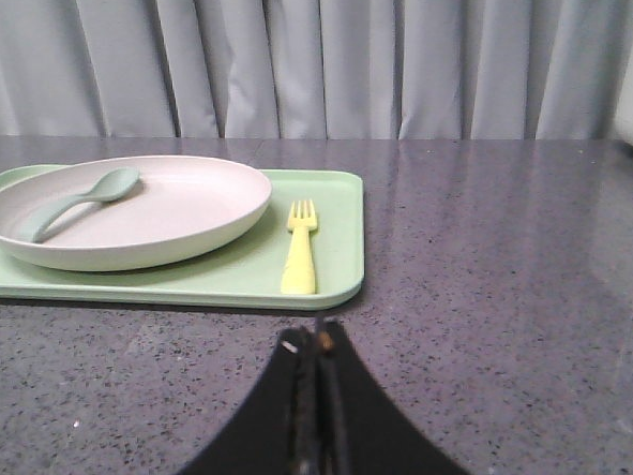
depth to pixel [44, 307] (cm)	33.0
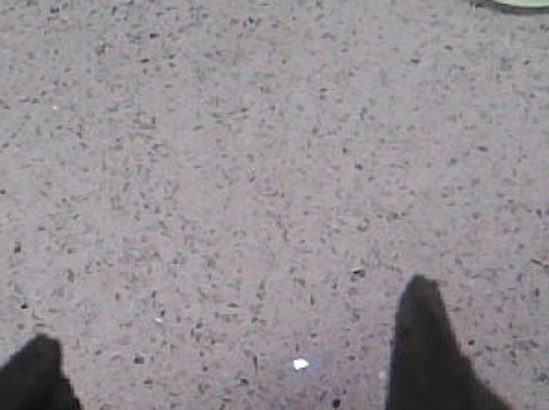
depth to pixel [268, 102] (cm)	30.9
